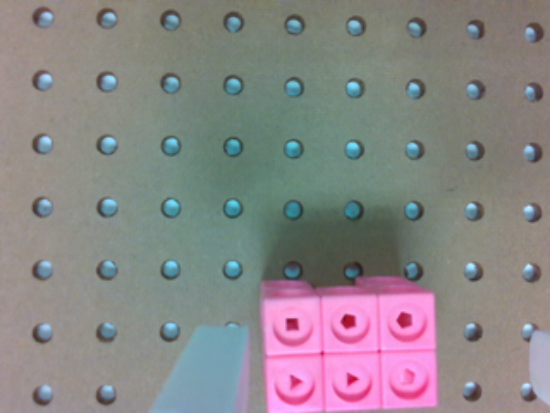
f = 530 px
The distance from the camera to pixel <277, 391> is eighteen centimetres.
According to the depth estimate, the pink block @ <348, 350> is eighteen centimetres from the camera.
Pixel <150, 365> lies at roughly twenty-two centimetres from the camera.
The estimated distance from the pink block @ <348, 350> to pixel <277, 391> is three centimetres.
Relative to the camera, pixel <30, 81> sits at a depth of twenty-one centimetres.
